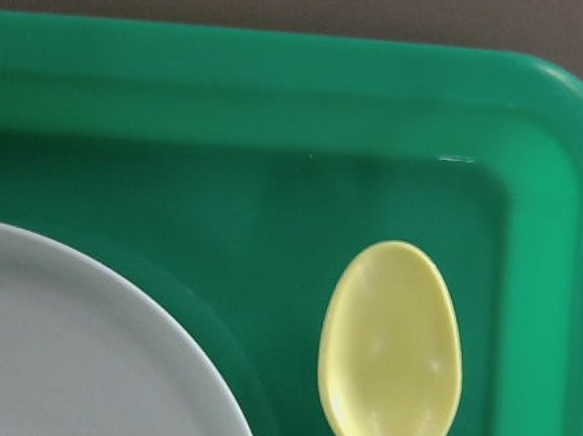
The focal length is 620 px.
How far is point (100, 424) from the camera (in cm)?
17.5
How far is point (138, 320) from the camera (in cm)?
17.0
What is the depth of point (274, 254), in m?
0.185
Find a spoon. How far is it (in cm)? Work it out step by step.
Location: (390, 376)
Edges: (324, 410), (455, 410)
Span in the image = 455 - 324 = 131 px
Real span ≈ 3.2 cm
Distance from the camera = focal length * real span / span in the image = 620 * 3.2 / 131 = 15.1 cm
